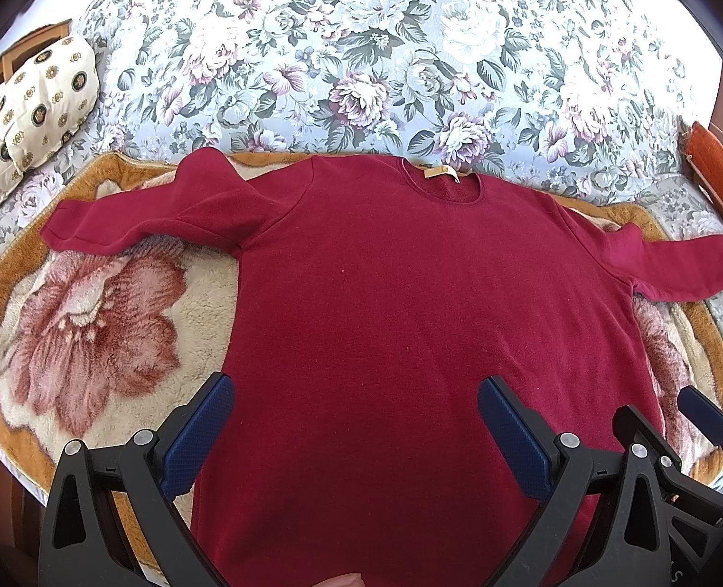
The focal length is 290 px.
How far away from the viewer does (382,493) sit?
0.119m

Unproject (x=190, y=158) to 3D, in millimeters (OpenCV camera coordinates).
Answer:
(-180, -145, 248)

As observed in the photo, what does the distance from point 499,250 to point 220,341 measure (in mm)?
239

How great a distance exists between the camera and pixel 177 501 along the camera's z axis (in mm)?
108

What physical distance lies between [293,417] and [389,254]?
13.9cm

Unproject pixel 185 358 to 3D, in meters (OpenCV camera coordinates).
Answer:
(-0.114, 0.042, 0.163)

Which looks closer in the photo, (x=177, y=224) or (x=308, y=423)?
(x=308, y=423)

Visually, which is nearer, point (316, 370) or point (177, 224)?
point (316, 370)

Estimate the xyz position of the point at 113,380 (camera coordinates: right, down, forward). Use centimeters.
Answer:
(-17.1, 5.9, 14.1)

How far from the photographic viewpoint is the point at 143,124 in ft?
1.065

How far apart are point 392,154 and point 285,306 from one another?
0.291 metres

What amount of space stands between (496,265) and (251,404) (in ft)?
0.693

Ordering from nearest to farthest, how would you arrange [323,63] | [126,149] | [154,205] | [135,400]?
[135,400] < [154,205] < [323,63] < [126,149]

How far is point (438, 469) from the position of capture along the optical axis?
127 millimetres

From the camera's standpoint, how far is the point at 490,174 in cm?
38.3

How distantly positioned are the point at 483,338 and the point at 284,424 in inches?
5.27

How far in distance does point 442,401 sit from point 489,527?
0.080 metres

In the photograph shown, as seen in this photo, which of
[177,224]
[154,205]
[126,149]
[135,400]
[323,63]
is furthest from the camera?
[126,149]

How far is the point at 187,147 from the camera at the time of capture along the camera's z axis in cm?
36.4

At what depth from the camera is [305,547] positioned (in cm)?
9.9

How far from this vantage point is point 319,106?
0.335 metres

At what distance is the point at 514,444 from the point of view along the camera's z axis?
7.9cm

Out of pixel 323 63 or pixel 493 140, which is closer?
pixel 323 63
